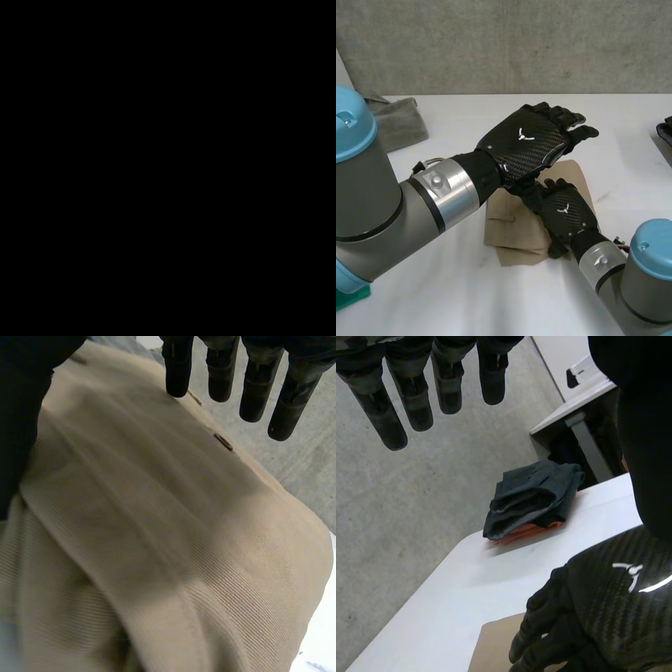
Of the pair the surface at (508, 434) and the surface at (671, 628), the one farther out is the surface at (508, 434).
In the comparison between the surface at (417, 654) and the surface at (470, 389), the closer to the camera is the surface at (417, 654).
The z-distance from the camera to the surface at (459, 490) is 1.048 meters.
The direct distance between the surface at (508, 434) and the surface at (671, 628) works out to 1.452 meters.
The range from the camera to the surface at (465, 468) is 1.121 meters.
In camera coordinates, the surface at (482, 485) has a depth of 1.179 meters.
